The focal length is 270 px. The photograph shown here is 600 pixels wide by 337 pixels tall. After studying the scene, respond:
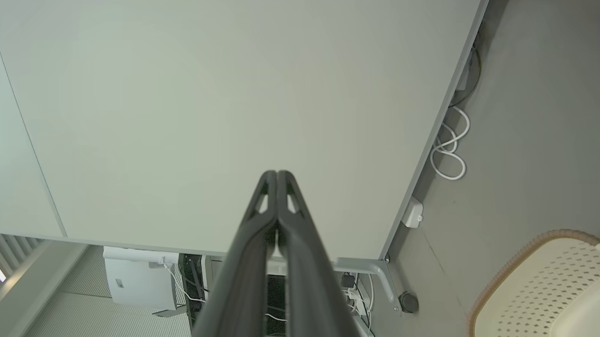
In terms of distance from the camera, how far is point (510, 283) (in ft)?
1.370

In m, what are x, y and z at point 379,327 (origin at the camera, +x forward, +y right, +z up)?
(1.151, 0.336, -0.676)

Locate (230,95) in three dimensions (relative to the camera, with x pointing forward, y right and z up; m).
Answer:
(0.672, -0.180, 0.190)

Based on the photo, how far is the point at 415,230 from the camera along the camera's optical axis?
946 mm

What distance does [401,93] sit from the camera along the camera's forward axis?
698 mm

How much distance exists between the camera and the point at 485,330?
1.496 feet

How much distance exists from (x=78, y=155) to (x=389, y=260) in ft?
3.804

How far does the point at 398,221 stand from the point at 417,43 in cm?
55.5

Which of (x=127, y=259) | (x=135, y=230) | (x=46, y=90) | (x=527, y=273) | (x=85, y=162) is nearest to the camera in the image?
(x=527, y=273)

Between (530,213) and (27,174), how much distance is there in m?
1.340

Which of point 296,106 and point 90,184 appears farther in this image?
point 90,184

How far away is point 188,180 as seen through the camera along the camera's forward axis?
0.799 meters

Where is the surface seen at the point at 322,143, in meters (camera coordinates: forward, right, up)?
(0.759, 0.061, 0.072)

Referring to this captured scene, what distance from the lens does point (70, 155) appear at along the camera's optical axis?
0.728 metres

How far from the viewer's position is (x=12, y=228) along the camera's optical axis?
86.5 cm

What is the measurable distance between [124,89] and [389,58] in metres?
0.668

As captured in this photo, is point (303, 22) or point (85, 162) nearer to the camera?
point (303, 22)

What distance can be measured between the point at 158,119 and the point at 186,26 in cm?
25.2

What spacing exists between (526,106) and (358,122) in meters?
0.353

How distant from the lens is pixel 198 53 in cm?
61.4

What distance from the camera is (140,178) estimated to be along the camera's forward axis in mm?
784

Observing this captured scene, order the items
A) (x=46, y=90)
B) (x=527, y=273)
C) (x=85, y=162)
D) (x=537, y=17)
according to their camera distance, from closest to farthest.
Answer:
(x=527, y=273)
(x=537, y=17)
(x=46, y=90)
(x=85, y=162)

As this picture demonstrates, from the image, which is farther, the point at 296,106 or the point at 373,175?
the point at 373,175
